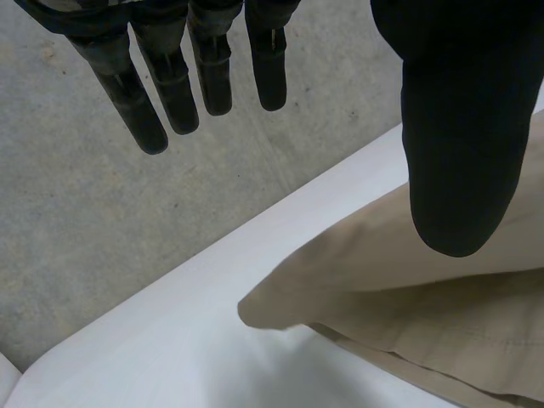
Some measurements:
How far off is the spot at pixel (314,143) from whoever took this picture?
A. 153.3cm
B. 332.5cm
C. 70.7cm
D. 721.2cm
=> C.
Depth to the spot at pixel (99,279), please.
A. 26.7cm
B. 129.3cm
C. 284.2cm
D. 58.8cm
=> D.
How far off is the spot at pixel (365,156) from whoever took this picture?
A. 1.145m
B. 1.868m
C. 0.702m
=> C.
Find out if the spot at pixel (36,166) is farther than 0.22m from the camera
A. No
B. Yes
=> B.
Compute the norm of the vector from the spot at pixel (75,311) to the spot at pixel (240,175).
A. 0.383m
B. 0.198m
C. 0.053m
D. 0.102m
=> A.
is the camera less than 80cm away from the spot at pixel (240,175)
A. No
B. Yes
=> B.
